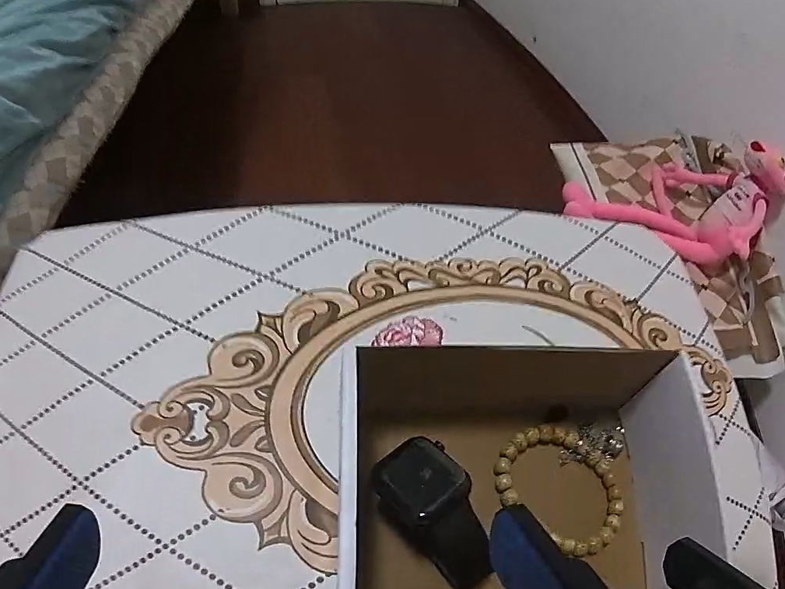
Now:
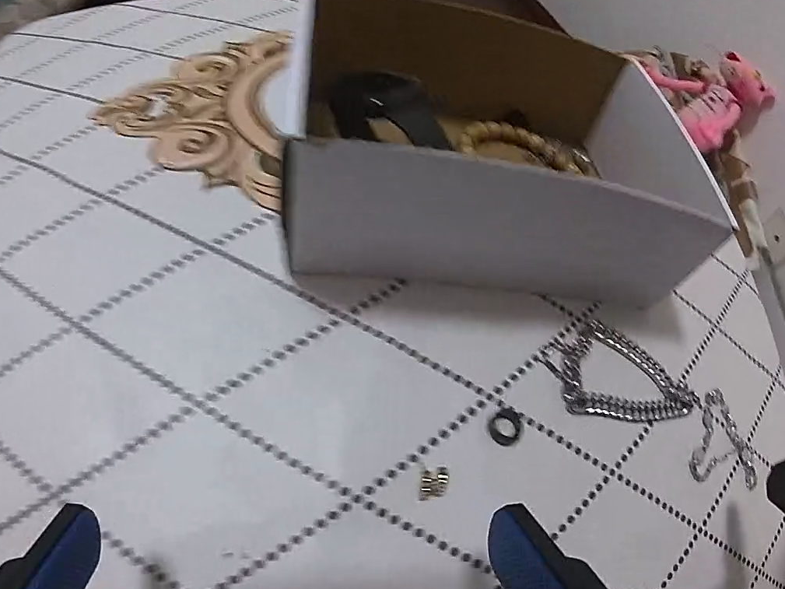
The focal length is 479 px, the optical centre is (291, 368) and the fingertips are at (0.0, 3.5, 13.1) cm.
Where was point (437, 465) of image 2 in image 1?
out of view
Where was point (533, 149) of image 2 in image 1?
[569, 447]
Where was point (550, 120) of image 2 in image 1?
[588, 405]
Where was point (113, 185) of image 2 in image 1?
[173, 534]
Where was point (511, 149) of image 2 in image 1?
[549, 449]
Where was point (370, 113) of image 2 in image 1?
[417, 521]
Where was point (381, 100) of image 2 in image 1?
[427, 513]
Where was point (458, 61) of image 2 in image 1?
[505, 382]
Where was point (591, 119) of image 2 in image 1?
[629, 395]
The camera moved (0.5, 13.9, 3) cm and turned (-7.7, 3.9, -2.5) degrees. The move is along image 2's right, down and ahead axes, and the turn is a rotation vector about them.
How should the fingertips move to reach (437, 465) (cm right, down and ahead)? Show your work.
In image 1: out of view, so can't triangulate
Estimated depth ≈ 16.1 cm
Right of the camera ≈ 5.2 cm
Down from the camera ≈ 3.4 cm
Offset = (right, down, depth) - fingertips = (5.2, 3.4, 16.1) - (0.0, 3.5, 13.1) = (5.2, -0.1, 3.0) cm
Between the fingers? no
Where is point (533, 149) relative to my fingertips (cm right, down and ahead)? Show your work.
In image 1: (569, 447)
Lens distortion: too large to triangulate
Estimated depth ≈ 21.9 cm
Right of the camera ≈ 13.3 cm
Down from the camera ≈ -12.1 cm
Offset = (right, down, depth) - fingertips = (13.3, -12.1, 21.9) - (0.0, 3.5, 13.1) = (13.3, -15.6, 8.8) cm
Between the fingers? no
